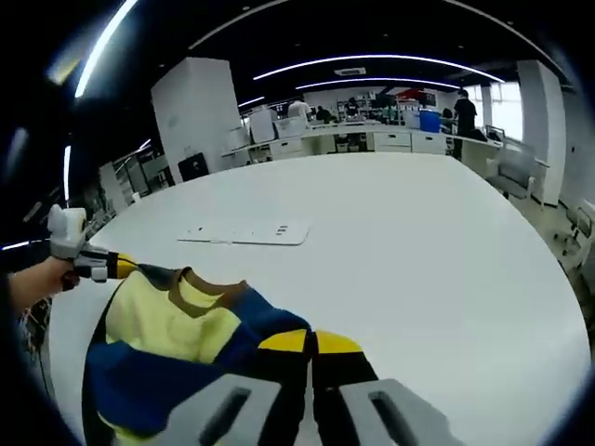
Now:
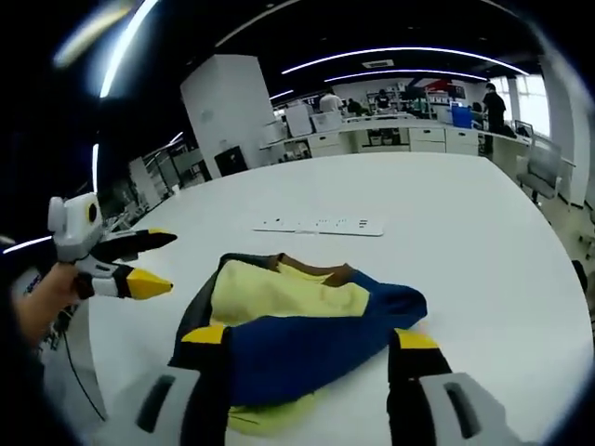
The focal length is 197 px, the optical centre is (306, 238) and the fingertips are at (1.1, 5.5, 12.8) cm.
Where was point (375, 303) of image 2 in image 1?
[247, 335]
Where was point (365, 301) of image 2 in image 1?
[229, 334]
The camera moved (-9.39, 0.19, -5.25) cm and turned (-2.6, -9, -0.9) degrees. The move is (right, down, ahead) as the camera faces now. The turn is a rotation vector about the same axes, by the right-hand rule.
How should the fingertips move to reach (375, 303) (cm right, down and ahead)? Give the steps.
Match in image 1: (247, 335)
Lens distortion: too large to triangulate
Depth by eye ≈ 18.0 cm
Right of the camera ≈ 6.8 cm
Down from the camera ≈ 6.4 cm
From the fingertips = (right, down, depth) - fingertips = (6.8, 6.4, 18.0) - (1.1, 5.5, 12.8) = (5.7, 0.9, 5.2) cm
Between the fingers? no
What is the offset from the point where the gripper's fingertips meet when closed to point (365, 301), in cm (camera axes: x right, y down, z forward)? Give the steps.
Match in image 1: (229, 334)
Lens distortion: too large to triangulate
Depth by eye ≈ 17.7 cm
Right of the camera ≈ 5.7 cm
Down from the camera ≈ 6.0 cm
From the fingertips = (right, down, depth) - fingertips = (5.7, 6.0, 17.7) - (1.1, 5.5, 12.8) = (4.6, 0.5, 4.9) cm
Between the fingers? no
